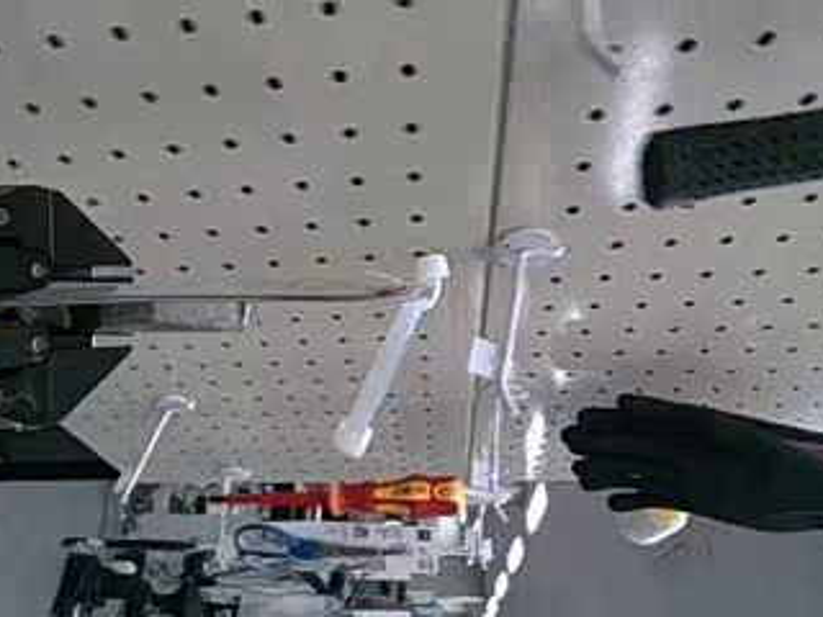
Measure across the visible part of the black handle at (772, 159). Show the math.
Physical span ≈ 2.0 cm
Edge pixels: (766, 118), (777, 184)
Span in the image = sqrt((777 - 766)^2 + (184 - 118)^2) = 67 px
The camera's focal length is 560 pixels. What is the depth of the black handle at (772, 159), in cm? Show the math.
Distance = focal length * physical span / span in the image = 560 * 2.0 / 67 = 16.7 cm
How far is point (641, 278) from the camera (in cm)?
33.5
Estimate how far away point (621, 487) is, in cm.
41.1
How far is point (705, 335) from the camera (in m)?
0.38
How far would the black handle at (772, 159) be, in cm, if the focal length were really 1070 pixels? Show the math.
Distance = focal length * physical span / span in the image = 1070 * 2.0 / 67 = 31.9 cm
